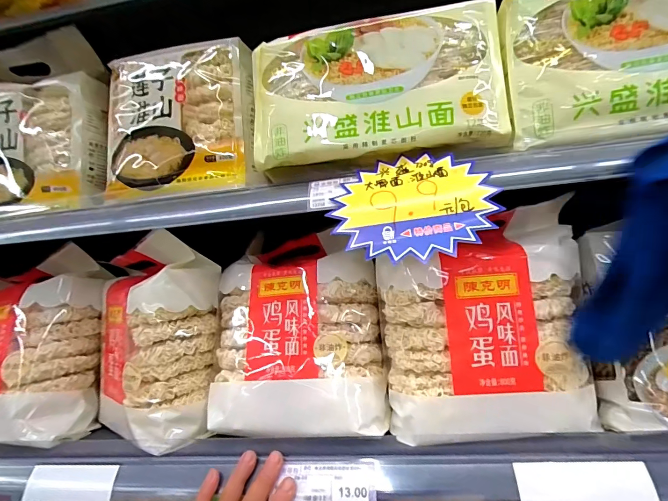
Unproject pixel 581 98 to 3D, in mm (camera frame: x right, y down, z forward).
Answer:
(222, -136, 328)

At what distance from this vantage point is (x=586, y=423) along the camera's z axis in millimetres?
325

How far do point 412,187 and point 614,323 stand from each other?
20.1 centimetres

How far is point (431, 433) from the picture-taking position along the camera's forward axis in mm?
341

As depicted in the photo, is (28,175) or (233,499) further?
(28,175)

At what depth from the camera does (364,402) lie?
0.363 meters

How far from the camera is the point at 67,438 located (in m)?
0.424

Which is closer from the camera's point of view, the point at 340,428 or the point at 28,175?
the point at 340,428

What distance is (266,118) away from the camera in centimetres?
36.4

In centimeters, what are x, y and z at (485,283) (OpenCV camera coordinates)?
(14.2, 3.1, 34.2)

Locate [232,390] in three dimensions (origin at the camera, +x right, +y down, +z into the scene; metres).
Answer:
(-0.105, 0.146, 0.381)

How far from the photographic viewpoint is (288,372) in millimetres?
377

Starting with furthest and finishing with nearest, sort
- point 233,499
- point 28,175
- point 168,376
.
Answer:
point 28,175, point 168,376, point 233,499

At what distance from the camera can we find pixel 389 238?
0.312 metres

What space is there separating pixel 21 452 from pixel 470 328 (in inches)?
19.73

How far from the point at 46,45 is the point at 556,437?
728mm

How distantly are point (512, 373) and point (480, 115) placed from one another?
0.238 m

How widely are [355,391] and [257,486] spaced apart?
0.121m

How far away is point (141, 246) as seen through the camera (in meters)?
0.417

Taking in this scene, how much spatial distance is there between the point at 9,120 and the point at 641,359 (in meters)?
0.742

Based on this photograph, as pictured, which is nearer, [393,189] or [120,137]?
[393,189]

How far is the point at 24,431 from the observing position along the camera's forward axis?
1.344 feet

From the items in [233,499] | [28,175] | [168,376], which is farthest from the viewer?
[28,175]
